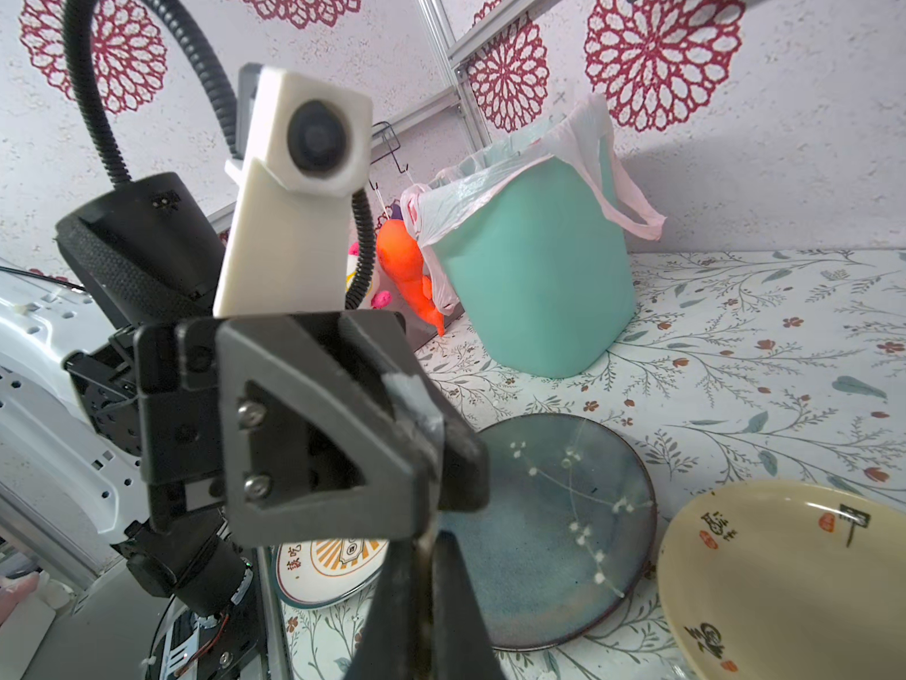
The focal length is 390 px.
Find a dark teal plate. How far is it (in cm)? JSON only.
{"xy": [560, 539], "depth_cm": 32.1}
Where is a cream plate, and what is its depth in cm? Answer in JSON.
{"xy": [322, 570], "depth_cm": 41.6}
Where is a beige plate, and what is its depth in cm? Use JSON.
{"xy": [813, 589], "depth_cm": 23.0}
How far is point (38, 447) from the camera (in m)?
0.332
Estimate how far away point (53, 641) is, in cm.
55.6
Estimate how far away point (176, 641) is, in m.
0.440
